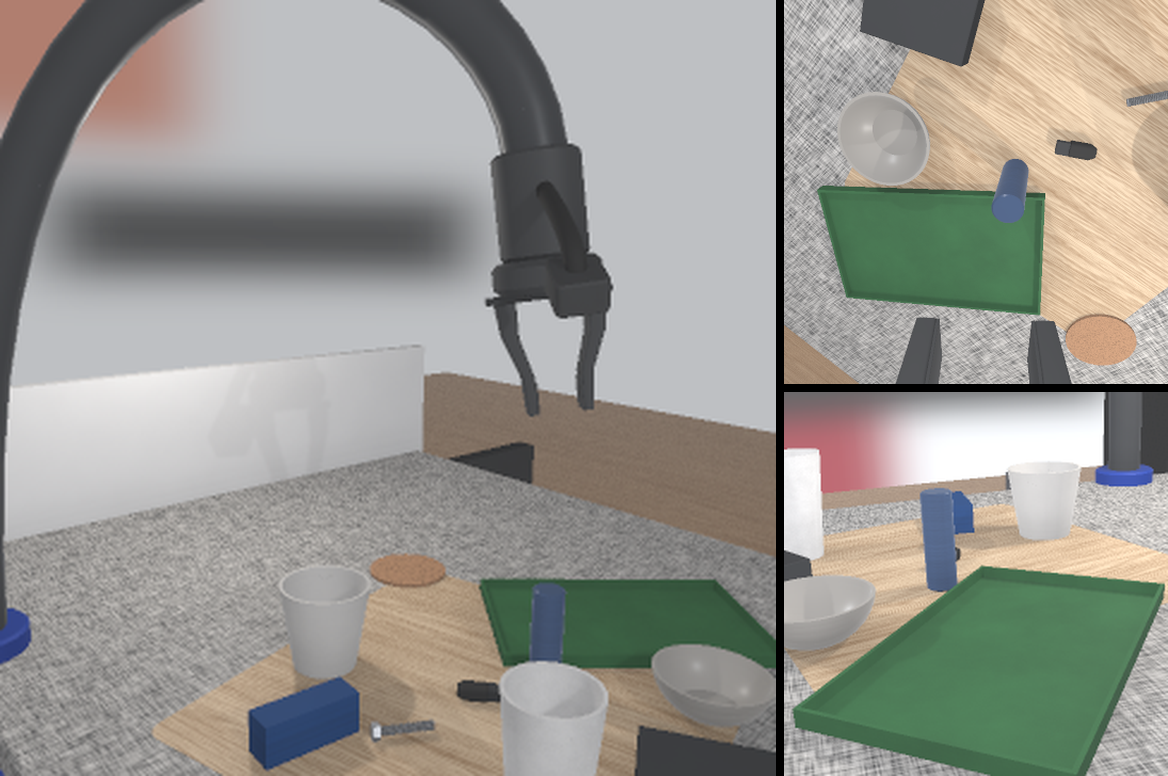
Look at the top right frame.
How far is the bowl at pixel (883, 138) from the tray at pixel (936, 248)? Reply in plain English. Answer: The segment joining the bowl at pixel (883, 138) and the tray at pixel (936, 248) has a length of 14.8 cm.
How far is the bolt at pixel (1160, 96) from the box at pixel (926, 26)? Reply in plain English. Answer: The segment joining the bolt at pixel (1160, 96) and the box at pixel (926, 26) has a length of 21.5 cm.
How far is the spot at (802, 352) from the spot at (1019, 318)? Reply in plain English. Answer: The segment joining the spot at (802, 352) and the spot at (1019, 318) has a length of 183.3 cm.
